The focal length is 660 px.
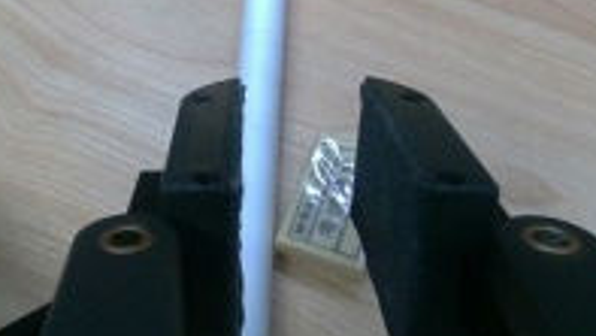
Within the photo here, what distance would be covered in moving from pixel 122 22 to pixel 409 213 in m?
0.150

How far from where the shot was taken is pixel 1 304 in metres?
0.168

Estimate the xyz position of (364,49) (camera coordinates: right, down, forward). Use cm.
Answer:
(2.0, -3.6, 19.8)

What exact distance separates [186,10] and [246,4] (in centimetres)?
2.4

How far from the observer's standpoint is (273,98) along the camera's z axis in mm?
181

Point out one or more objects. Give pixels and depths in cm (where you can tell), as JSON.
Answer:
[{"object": "white pen", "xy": [255, 122]}, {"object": "small eraser", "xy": [319, 201], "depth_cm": 16.6}]

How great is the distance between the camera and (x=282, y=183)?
0.181 meters

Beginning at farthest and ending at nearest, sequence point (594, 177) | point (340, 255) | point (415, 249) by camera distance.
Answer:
1. point (594, 177)
2. point (340, 255)
3. point (415, 249)

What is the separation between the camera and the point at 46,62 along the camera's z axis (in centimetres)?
19.8

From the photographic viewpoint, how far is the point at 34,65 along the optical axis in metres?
0.197

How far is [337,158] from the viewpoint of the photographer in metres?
0.170

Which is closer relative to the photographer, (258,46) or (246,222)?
(246,222)

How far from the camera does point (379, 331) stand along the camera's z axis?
0.166 metres

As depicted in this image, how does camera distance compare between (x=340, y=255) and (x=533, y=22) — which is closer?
(x=340, y=255)

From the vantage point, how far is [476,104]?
0.625 feet

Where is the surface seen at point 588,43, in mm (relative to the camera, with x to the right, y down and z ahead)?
(84, -37, 198)

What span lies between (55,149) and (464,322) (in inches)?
5.46
